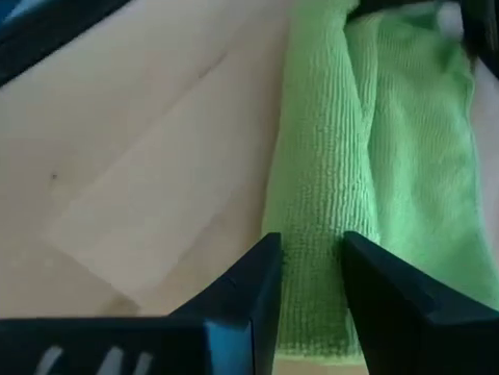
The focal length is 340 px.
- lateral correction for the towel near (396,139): right
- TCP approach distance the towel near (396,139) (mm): 72
